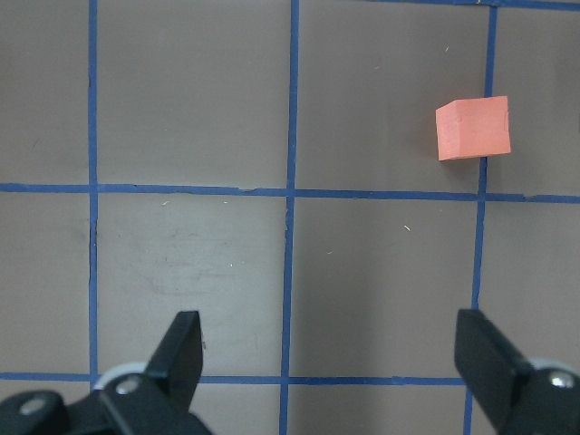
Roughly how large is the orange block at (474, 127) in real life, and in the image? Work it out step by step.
Actual size ≈ 7.7 cm
Opposite edges: (437, 131), (507, 125)
Apparent size = √((507 − 437)² + (131 − 125)²) = 70 px
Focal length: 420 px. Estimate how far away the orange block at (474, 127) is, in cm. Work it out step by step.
Depth = focal length × actual size / apparent size = 420 × 7.7 / 70 = 46.2 cm
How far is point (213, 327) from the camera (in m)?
0.53
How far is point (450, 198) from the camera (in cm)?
52.6
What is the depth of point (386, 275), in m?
0.53
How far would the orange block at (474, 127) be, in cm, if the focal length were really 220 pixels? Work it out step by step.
Depth = focal length × actual size / apparent size = 220 × 7.7 / 70 = 24.2 cm
